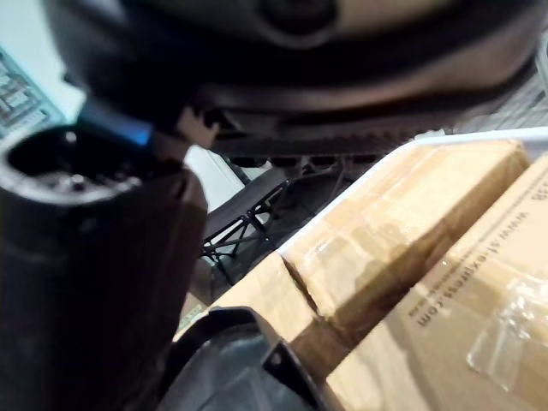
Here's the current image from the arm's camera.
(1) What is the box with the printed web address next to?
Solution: Another cardboard box
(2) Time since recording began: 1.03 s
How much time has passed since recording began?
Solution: 1.03 s have passed since recording began.
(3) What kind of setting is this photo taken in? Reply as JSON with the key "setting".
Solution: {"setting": "indoors"}
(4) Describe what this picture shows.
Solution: Dark gripper or machine parts fill the left and top of a tilted close-up view, with taped brown cardboard boxes on the right and a black metal frame in the background.
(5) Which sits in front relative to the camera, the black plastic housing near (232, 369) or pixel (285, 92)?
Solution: Pixel (285, 92).
